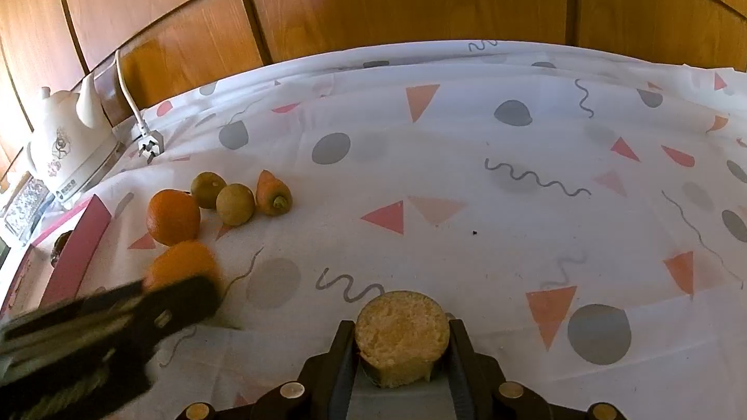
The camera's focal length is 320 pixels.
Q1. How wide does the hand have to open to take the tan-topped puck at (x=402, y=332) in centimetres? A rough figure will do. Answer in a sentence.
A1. The real width of the tan-topped puck at (x=402, y=332) is roughly 3 cm.

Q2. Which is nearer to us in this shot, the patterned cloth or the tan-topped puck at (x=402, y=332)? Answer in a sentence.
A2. Between the tan-topped puck at (x=402, y=332) and the patterned cloth, the nearer to the camera turns out to be the tan-topped puck.

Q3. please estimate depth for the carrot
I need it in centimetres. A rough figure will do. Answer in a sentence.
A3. The carrot lies at roughly 17 cm from the camera.

